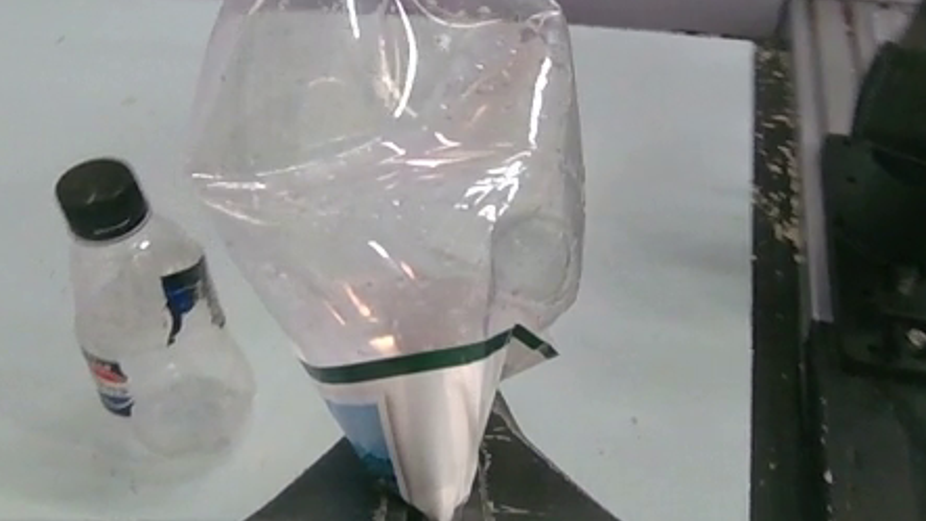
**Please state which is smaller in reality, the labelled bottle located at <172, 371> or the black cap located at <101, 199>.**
black cap

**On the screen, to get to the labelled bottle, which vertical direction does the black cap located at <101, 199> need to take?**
down

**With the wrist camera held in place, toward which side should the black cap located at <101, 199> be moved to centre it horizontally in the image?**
right

